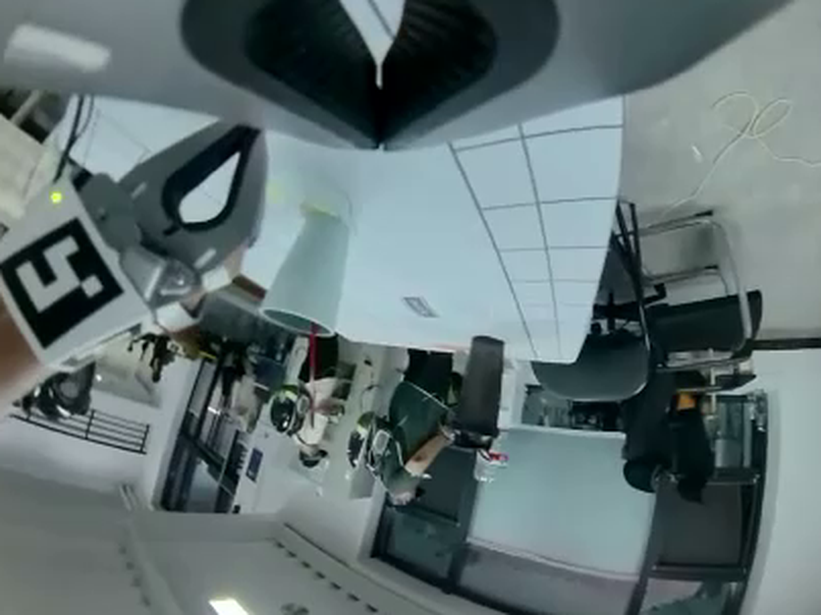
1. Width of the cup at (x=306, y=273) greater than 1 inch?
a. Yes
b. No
a
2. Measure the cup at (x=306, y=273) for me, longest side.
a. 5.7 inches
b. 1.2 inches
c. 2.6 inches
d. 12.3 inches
a
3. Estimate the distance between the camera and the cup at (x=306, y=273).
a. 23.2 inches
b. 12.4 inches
b
